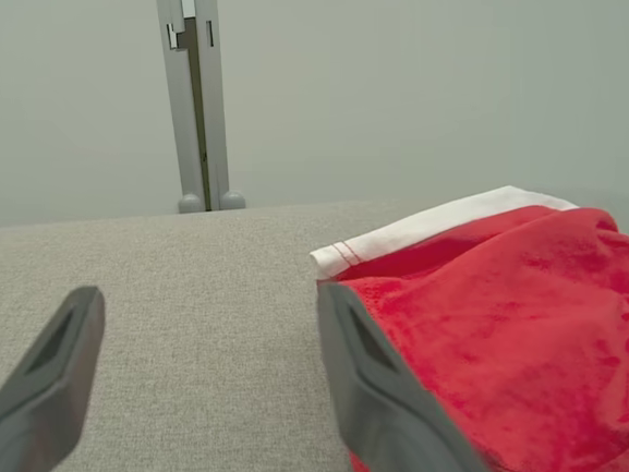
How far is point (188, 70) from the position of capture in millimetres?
797

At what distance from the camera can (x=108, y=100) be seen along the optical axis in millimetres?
788

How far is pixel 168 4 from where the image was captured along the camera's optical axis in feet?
2.462

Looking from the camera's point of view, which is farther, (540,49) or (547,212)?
(540,49)

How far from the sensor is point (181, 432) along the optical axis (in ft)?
0.839

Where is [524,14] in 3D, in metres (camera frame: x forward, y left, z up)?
(0.827, -0.282, 0.303)

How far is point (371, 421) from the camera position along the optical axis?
0.277 feet

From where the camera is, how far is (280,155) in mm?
868

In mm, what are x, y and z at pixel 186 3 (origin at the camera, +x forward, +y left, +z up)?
(761, 181, 333)

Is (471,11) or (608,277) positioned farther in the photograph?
(471,11)

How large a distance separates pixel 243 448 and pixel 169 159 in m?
0.665

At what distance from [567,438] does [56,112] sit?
0.791m

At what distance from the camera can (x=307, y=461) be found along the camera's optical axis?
24.8 centimetres

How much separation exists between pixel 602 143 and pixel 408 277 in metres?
0.777

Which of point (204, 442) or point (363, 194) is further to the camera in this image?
point (363, 194)

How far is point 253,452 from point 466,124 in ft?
2.413

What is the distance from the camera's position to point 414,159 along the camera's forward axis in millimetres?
903

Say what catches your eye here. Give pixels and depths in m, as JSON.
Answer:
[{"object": "garment", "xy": [564, 359], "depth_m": 0.235}]
